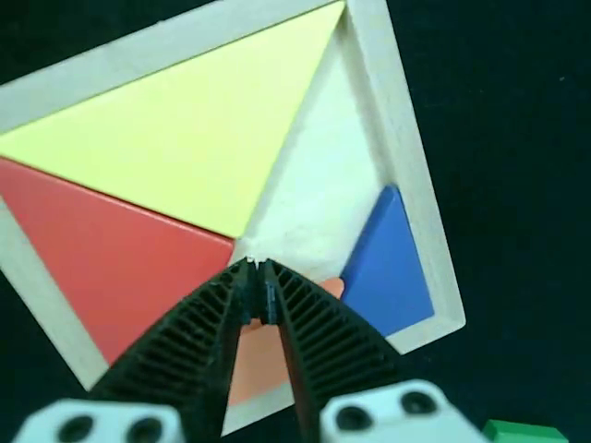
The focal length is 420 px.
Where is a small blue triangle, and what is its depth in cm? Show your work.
Pixel: (383, 268)
Edge pixels: (341, 274), (417, 252)
Size in the image = √((417 − 341)² + (274 − 252)²) = 79 px
True size ≈ 2.7 cm
Distance = focal length × true size ÷ size in the image = 420 × 2.7 ÷ 79 = 14.4 cm
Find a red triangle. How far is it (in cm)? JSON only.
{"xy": [102, 268], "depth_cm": 12.7}
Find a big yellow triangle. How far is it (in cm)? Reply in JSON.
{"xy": [184, 138], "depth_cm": 12.0}
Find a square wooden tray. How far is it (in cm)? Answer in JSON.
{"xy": [412, 167], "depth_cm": 13.7}
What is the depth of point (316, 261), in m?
0.14
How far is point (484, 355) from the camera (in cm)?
16.7
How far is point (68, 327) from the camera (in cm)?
13.1
